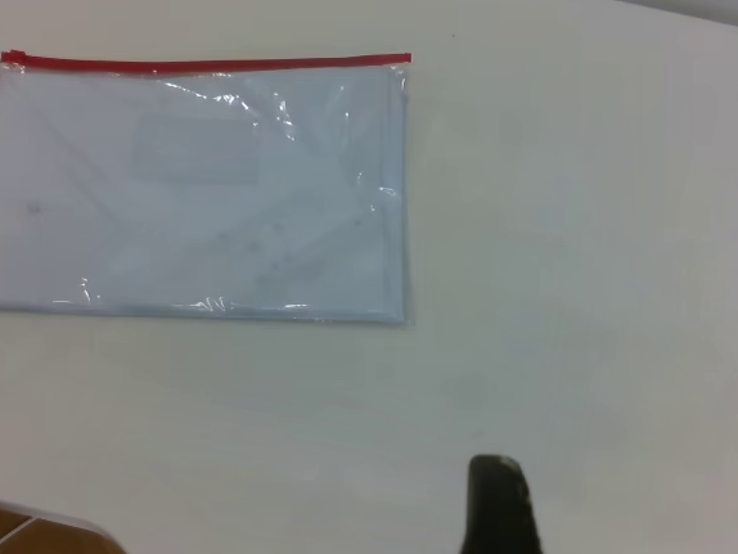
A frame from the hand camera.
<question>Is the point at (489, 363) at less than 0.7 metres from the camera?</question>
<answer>Yes</answer>
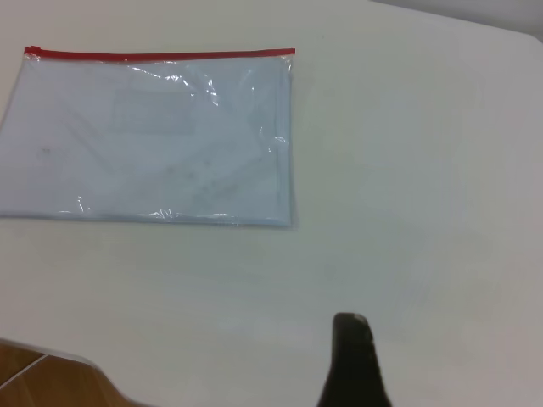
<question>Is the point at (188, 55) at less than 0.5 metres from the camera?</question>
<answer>No</answer>
